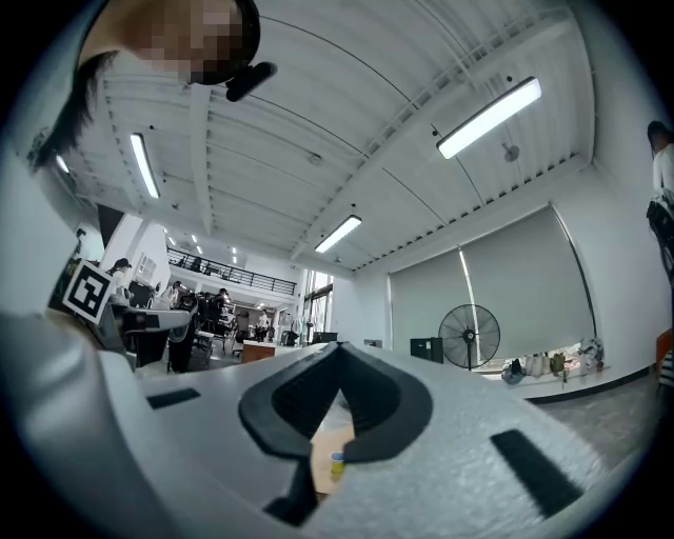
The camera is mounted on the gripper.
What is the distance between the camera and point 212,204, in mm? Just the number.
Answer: 2254
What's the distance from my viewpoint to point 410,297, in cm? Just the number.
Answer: 312.5
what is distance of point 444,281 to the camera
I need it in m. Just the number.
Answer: 2.582
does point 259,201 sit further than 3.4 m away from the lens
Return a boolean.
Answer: false
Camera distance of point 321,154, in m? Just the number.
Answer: 1.569
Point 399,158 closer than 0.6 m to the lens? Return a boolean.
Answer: false
